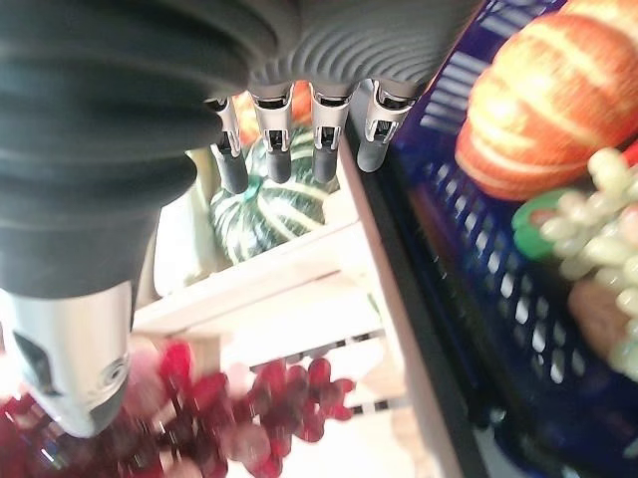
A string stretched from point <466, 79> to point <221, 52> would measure 39.0 cm.
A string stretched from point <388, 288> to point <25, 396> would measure 24.6 cm.
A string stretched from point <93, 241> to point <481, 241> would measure 39.6 cm.
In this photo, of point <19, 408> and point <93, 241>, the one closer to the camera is point <93, 241>.
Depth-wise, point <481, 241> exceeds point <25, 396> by 21.3 cm.
